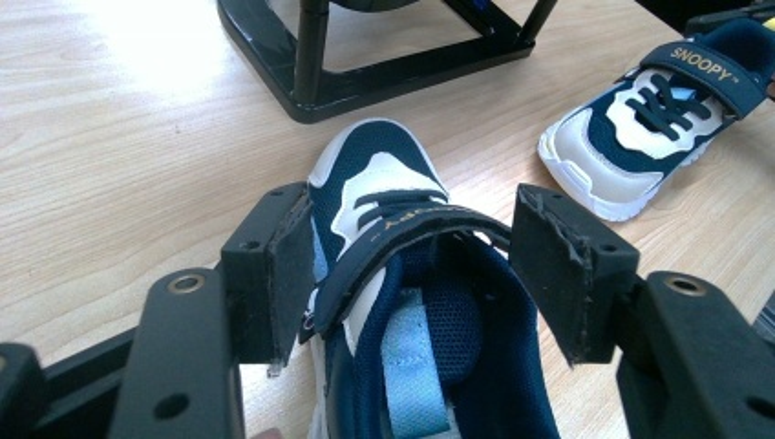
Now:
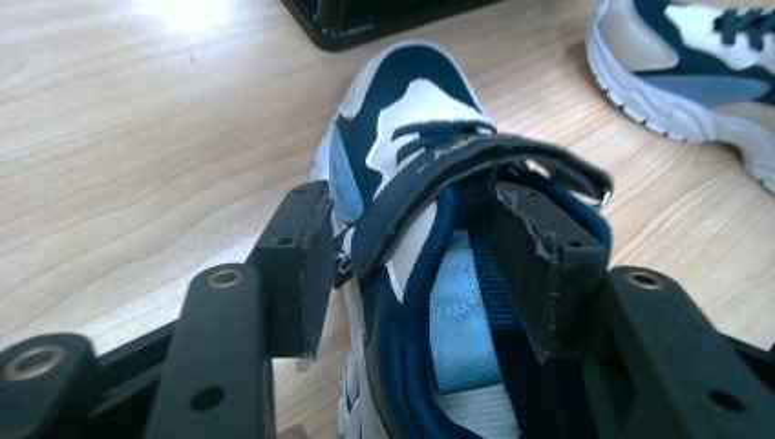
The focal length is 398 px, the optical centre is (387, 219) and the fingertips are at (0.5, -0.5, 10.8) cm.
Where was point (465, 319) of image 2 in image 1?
[417, 370]
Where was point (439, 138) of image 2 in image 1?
[396, 206]
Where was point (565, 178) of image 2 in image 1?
[500, 244]
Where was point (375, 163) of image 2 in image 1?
[339, 229]
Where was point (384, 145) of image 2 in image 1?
[348, 212]
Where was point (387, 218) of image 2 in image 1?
[344, 282]
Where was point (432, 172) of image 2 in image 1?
[382, 241]
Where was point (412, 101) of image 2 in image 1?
[374, 171]
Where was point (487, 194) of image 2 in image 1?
[429, 260]
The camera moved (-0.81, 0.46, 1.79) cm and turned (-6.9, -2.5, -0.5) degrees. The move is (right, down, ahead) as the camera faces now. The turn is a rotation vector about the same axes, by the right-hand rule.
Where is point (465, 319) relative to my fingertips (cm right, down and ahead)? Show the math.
Match in image 1: (417, 370)
Lens distortion: small
Corrected for the turn = (417, 370) rotated by (6.9, 2.5, 0.5) degrees = (432, 318)
Shift in x = 432 - 465 = -33 px
Pixels from centre = 432 - 387 = 45 px
Depth = (focal length × move right - pixels from centre × move ahead) / shift = (398 × (-0.81) - 45 × 1.79) / (-33) = (-322.38 - 80.55) / (-33) = -402.93 / (-33) = 12.2 cm
Right of the camera = (x - centre x) × depth / focal length = (465 - 387) × 12.2 / 398 = 2.4 cm
Down from the camera = (y - centre y) × depth / focal length = (319 - 219) × 12.2 / 398 = 3.1 cm
From the fingertips = (right, down, depth) - fingertips = (2.4, 3.1, 12.2) - (0.5, -0.5, 10.8) = (1.9, 3.6, 1.4) cm
Between the fingers? no
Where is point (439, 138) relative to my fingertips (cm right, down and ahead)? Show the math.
Match in image 1: (396, 206)
Lens distortion: small
Corrected for the turn = (396, 206) rotated by (6.9, 2.5, 0.5) degrees = (414, 158)
Shift in x = 414 - 439 = -25 px
Pixels from centre = 414 - 387 = 27 px
Depth = (focal length × move right - pixels from centre × move ahead) / shift = (398 × (-0.81) - 27 × 1.79) / (-25) = (-322.38 - 48.33) / (-25) = -370.71 / (-25) = 14.8 cm
Right of the camera = (x - centre x) × depth / focal length = (439 - 387) × 14.8 / 398 = 1.9 cm
Down from the camera = (y - centre y) × depth / focal length = (138 - 219) × 14.8 / 398 = -3.0 cm
From the fingertips = (right, down, depth) - fingertips = (1.9, -3.0, 14.8) - (0.5, -0.5, 10.8) = (1.4, -2.5, 4.0) cm
Between the fingers? no
